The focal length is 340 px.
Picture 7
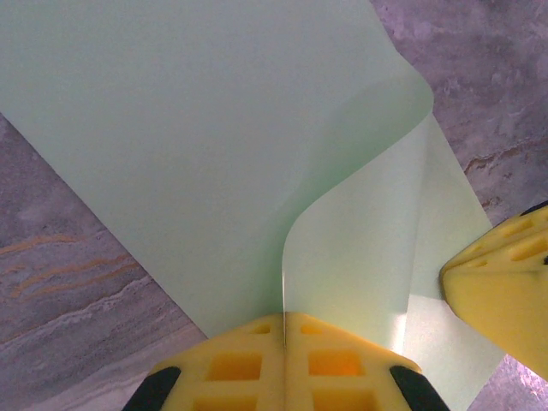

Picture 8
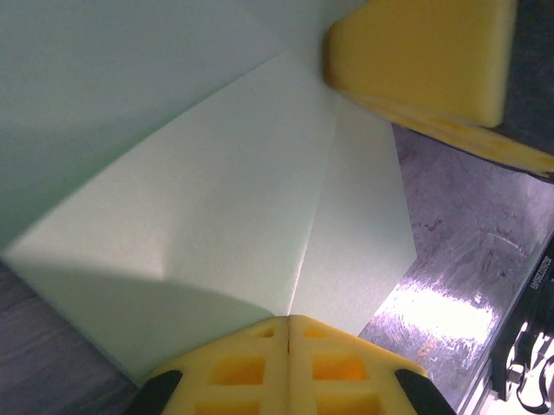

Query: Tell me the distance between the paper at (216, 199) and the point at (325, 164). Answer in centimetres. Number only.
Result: 3.5
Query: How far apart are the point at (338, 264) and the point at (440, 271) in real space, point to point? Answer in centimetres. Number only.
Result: 8.0
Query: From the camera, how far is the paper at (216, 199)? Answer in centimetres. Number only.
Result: 7.2
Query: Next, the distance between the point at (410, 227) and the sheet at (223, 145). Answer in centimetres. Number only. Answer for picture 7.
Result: 6.7
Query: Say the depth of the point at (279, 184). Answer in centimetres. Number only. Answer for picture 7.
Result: 9.5
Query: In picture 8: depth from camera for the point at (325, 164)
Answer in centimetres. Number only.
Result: 9.3
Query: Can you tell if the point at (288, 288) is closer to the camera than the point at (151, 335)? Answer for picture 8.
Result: No.
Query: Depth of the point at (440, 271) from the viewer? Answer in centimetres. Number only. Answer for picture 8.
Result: 16.1
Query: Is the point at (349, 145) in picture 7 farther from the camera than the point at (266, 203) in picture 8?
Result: Yes.
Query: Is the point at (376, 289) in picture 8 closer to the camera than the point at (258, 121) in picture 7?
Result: No.
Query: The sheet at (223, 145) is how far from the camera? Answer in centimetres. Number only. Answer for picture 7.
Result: 8.9
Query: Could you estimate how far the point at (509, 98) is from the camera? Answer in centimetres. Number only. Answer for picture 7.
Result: 12.6
